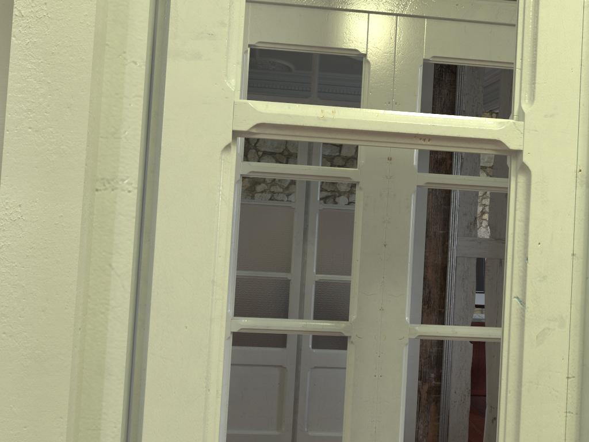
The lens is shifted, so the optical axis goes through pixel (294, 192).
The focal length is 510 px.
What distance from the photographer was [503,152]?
0.61 m

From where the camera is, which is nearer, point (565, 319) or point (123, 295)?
point (123, 295)

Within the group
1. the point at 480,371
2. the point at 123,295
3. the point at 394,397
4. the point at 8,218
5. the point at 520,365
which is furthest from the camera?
the point at 480,371

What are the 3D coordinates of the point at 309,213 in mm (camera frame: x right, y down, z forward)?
(88, 120, 2953)

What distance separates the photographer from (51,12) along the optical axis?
518 millimetres

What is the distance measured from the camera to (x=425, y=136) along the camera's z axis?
0.59 m

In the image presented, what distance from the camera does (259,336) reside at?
9.61 ft

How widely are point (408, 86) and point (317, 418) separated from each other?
7.22 feet

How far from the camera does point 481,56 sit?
1485 mm

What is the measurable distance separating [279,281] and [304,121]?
244 cm

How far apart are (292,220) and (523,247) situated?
7.80 feet

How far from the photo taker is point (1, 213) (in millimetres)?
508

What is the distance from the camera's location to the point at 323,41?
1.45 metres

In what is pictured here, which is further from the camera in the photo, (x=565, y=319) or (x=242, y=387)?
(x=242, y=387)

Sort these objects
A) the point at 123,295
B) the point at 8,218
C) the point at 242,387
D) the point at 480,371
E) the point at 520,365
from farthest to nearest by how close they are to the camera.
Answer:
the point at 480,371 > the point at 242,387 > the point at 520,365 > the point at 123,295 > the point at 8,218

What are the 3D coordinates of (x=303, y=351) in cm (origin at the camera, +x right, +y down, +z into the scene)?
(5, 91, 293)

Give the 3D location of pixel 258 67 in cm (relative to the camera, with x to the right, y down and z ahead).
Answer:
(-21, -73, 296)

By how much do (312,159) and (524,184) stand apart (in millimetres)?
2371

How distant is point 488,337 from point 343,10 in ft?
3.37

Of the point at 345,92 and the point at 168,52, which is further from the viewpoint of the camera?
the point at 345,92

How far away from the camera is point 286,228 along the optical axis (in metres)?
2.95

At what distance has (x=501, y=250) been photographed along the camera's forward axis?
3.05 metres

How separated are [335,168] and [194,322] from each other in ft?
3.12
